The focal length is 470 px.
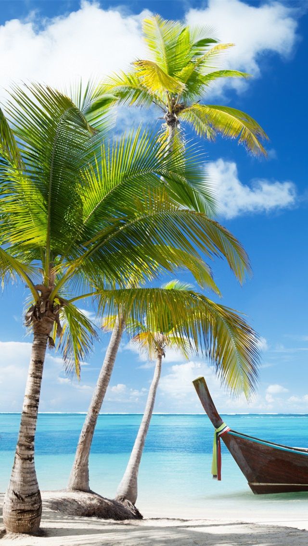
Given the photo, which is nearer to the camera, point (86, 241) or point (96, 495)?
point (86, 241)

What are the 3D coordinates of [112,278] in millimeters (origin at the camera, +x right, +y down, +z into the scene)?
(-535, 65, 6000)

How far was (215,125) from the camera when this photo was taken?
11.4 meters

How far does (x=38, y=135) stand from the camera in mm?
5430

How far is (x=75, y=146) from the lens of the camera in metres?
5.62

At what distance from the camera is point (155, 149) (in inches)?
233

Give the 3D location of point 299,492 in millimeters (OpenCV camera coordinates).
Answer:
(3806, 5757, 12211)

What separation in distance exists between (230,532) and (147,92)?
9098 millimetres

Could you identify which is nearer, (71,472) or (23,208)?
(23,208)

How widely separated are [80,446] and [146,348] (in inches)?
199

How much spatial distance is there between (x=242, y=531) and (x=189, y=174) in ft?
15.1

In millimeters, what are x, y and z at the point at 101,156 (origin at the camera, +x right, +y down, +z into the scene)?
(-667, -1491, 5965)

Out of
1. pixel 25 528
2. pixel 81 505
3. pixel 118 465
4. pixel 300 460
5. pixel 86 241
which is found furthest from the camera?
pixel 118 465

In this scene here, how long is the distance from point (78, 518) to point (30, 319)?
3057 mm

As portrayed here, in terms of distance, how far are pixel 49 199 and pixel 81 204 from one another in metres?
0.46

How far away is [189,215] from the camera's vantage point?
18.2 ft

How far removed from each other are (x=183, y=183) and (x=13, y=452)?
29.8 meters

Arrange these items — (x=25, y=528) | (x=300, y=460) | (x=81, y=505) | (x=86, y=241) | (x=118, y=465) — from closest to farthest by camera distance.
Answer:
(x=25, y=528) → (x=86, y=241) → (x=81, y=505) → (x=300, y=460) → (x=118, y=465)

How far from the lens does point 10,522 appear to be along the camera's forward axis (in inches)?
200

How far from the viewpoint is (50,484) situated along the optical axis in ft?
54.0

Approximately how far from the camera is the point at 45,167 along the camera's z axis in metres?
5.54

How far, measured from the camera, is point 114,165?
5801mm

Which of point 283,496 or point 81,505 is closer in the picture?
point 81,505
